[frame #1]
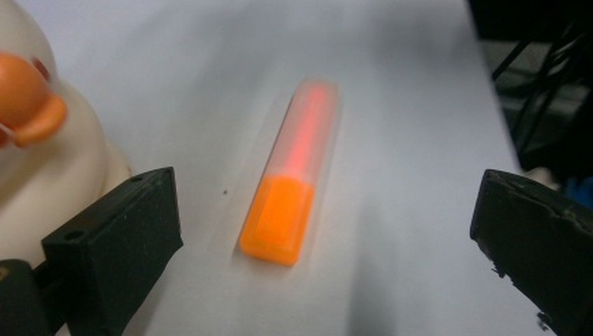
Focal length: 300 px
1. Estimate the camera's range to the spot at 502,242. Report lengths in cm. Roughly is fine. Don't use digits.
Eight centimetres
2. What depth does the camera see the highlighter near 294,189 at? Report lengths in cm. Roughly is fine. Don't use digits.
Fourteen centimetres
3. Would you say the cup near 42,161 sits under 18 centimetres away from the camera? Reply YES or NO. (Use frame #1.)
YES
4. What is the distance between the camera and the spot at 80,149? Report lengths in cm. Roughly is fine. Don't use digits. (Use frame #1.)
Ten centimetres
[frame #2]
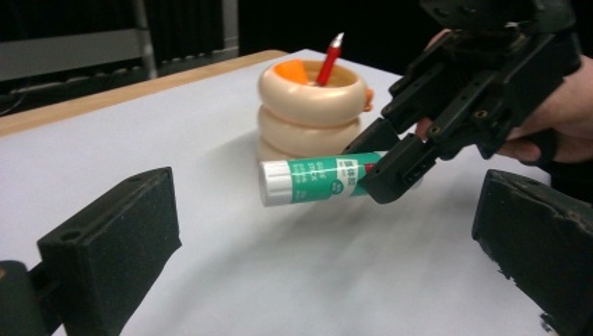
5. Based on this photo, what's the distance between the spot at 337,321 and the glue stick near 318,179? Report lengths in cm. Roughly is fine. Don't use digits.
Ten centimetres
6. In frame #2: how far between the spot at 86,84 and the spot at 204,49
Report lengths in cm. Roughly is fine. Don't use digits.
One hundred centimetres
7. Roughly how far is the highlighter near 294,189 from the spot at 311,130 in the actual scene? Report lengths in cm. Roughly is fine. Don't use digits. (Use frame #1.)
Four centimetres
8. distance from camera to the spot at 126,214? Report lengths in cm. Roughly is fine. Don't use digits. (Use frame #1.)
Seven centimetres
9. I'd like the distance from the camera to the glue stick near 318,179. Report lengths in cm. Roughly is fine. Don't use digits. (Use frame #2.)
Sixteen centimetres
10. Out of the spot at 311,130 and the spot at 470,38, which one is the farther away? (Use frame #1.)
The spot at 470,38
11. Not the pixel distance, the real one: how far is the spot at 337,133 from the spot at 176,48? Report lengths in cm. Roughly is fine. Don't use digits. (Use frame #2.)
Two hundred forty-eight centimetres
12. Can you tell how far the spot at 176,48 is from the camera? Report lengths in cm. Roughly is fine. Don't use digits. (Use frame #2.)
Two hundred thirty-six centimetres
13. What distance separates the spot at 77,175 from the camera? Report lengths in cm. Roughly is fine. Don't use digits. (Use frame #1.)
Nine centimetres
